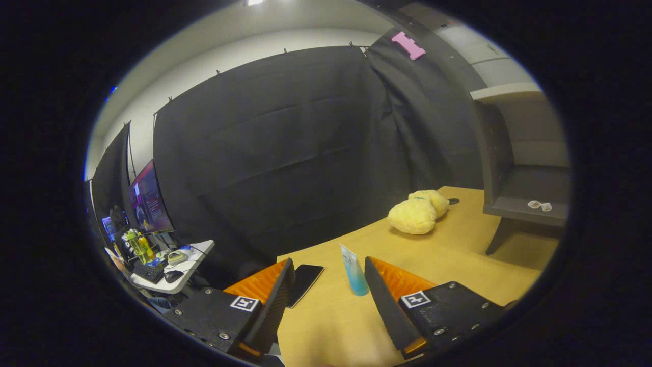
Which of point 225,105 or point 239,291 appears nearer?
point 239,291

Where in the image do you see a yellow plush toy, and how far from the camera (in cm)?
(417,213), 35.8 cm

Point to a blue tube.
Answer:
[353, 269]

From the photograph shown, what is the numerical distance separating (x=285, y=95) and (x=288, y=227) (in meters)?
0.911

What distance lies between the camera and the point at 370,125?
91.7 cm

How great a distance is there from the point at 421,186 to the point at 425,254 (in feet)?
2.322

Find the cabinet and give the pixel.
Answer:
[524, 168]

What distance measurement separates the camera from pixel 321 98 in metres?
0.867

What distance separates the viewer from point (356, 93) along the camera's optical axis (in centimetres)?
88.9

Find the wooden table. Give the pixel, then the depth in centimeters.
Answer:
(458, 255), 24.3 centimeters

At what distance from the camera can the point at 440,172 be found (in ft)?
2.469

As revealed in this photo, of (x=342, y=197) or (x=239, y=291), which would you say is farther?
(x=342, y=197)

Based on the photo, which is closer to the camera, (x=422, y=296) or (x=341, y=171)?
(x=422, y=296)

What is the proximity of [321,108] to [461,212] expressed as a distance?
91.1 cm

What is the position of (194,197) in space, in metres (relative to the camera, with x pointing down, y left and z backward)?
(0.052, 0.843, -0.787)

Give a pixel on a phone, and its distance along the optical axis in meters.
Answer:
(304, 283), 0.329 meters

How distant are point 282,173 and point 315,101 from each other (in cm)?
52.7

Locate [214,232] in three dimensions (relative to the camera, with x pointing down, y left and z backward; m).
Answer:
(0.303, 0.731, -0.836)

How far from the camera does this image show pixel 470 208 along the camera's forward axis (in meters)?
0.376

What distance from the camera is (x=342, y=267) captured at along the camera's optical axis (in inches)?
14.81

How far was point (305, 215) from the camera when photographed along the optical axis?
913 millimetres

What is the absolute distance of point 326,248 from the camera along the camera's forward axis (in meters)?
0.491
